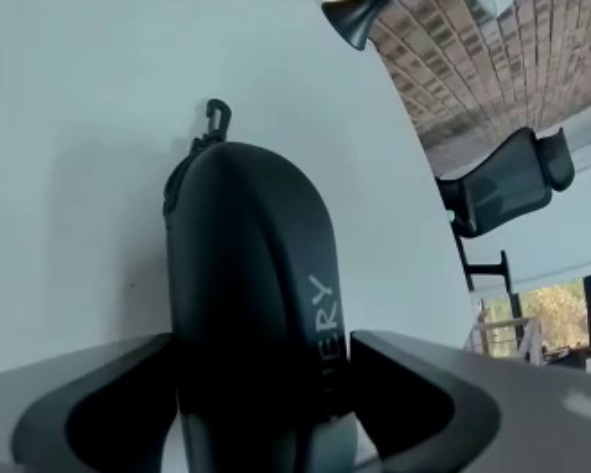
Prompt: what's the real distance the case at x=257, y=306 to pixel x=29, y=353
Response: 3.4 inches

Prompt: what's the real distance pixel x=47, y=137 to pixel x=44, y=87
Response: 1.1 inches

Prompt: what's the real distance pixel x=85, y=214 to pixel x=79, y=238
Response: 0.4 inches

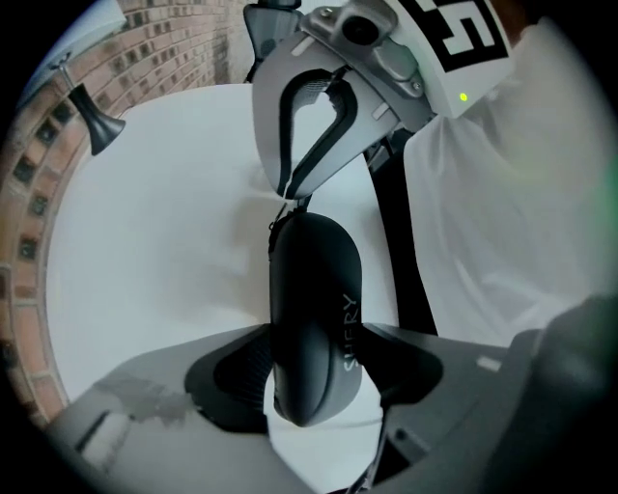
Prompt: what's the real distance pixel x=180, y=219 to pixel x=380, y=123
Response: 7.3 inches

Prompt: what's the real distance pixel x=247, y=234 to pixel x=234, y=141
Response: 4.9 inches

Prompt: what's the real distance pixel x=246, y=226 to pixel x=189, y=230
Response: 2.1 inches

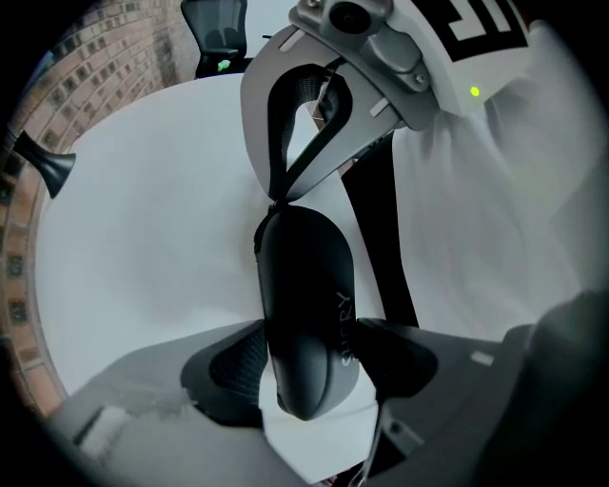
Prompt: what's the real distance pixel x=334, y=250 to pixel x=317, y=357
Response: 2.9 inches

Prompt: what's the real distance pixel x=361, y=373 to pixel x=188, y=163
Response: 11.7 inches

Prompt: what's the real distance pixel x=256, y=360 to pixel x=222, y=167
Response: 6.9 inches

